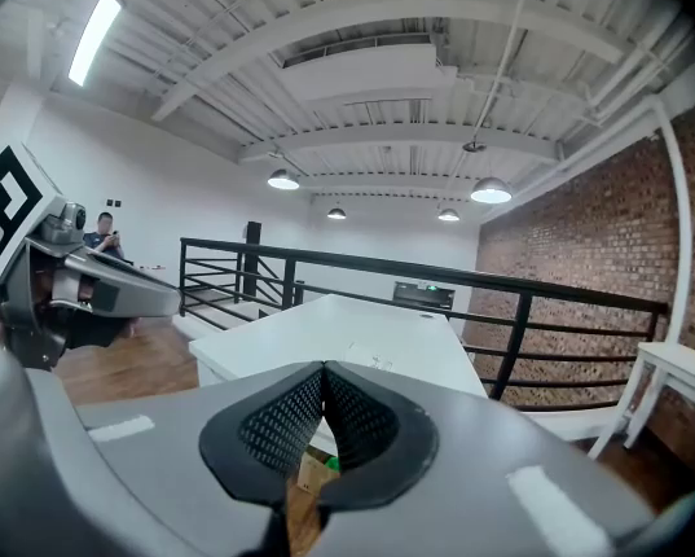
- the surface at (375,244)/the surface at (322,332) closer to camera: The surface at (322,332).
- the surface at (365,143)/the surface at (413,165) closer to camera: The surface at (365,143).
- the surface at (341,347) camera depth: 48 centimeters.
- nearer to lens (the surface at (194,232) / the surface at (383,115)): The surface at (383,115).
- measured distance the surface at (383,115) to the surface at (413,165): 169 centimeters.
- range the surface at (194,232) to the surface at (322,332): 370 centimeters.
